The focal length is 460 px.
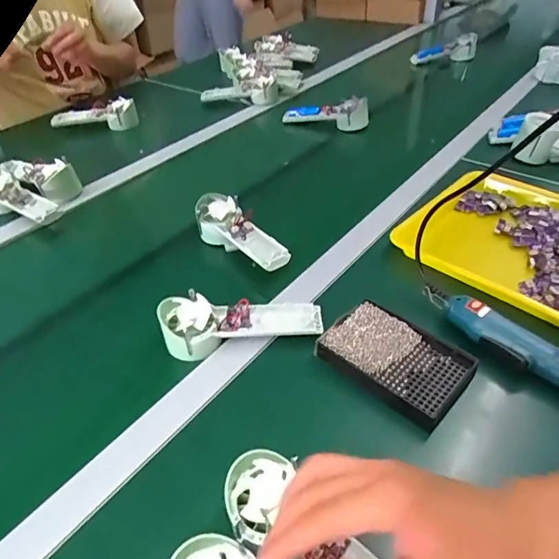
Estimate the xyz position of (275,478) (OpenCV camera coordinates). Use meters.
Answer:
(-0.003, 0.153, 0.356)

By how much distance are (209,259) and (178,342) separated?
19.5 cm

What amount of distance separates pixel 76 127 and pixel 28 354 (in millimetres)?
696

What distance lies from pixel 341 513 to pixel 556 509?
125 millimetres

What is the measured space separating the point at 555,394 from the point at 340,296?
24.3cm

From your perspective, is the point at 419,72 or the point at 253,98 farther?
the point at 419,72

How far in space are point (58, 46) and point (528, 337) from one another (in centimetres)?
100.7

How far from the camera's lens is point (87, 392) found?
20.19 inches

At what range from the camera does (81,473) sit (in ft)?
1.555

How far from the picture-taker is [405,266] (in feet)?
1.999

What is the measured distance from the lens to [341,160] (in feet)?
3.268

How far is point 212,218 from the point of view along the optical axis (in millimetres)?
652

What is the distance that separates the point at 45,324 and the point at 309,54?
1.024 m

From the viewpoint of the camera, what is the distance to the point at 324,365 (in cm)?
49.4

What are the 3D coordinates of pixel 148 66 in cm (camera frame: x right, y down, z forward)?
(-74.3, -120.8, 262.5)

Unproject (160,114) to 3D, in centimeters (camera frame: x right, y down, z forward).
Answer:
(-27.0, -37.2, 104.5)

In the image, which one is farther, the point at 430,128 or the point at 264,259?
the point at 430,128

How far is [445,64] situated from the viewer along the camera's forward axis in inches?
47.86

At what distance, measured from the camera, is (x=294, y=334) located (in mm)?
506

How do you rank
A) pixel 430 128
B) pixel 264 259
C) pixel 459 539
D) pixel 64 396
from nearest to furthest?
pixel 459 539 → pixel 64 396 → pixel 264 259 → pixel 430 128

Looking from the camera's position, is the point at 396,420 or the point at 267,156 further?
the point at 267,156

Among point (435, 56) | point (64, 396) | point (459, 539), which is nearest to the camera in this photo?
point (459, 539)

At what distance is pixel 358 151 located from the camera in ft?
3.165
